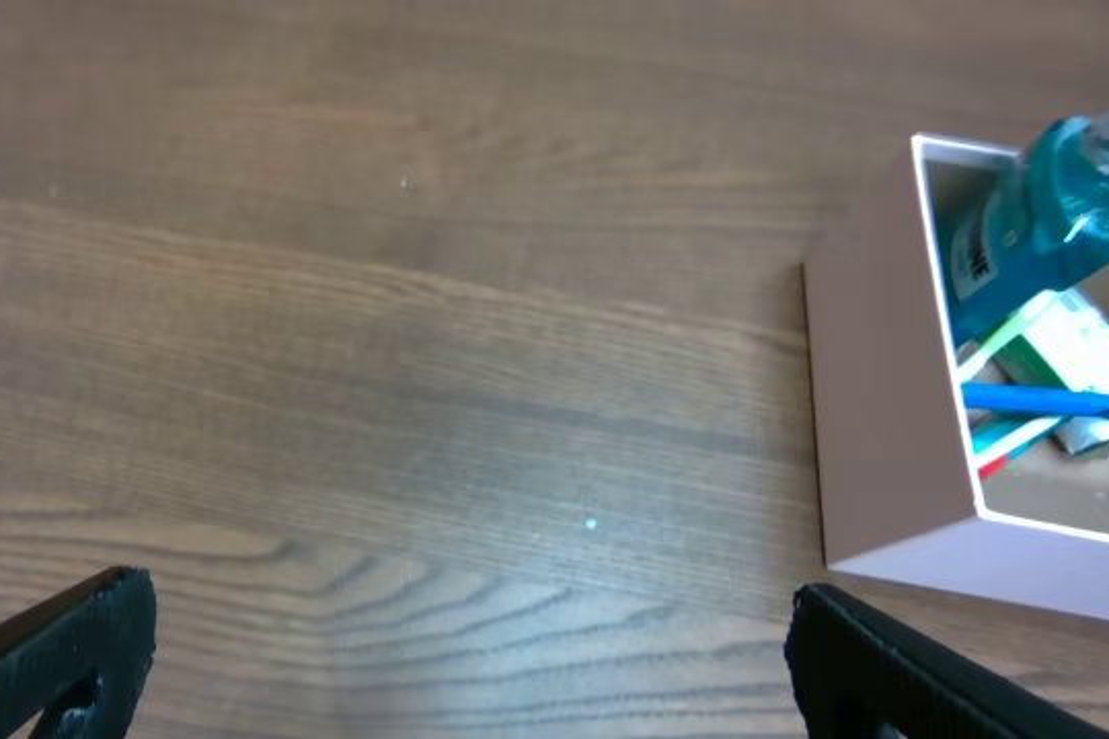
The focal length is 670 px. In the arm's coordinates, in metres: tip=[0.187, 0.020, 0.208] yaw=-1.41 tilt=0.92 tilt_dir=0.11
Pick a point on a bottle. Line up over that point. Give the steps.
Bottle: at (1029, 243)
Going straight down, the gripper lands at: (427, 672)
Gap right in the image ≈ 0.235 m
Gap up in the image ≈ 0.157 m
Image right, in the arm's axes = (cos(yaw), sin(yaw)) = (cos(-1.41), sin(-1.41)) = (0.160, -0.987)
Image up, in the arm's axes = (-sin(yaw), cos(yaw)) = (0.987, 0.160)
Move = gap right * image right + gap up * image up = 0.235 * (0.160, -0.987) + 0.157 * (0.987, 0.160) = (0.193, -0.207) m
Goal = tip + move = (0.187, 0.020) + (0.193, -0.207) = (0.380, -0.187) m
Length of the move = sqrt(0.193^2 + (-0.207)^2) = 0.283 m
Lined up already (within 0.02 m)? 0.283 >= 0.02, so no
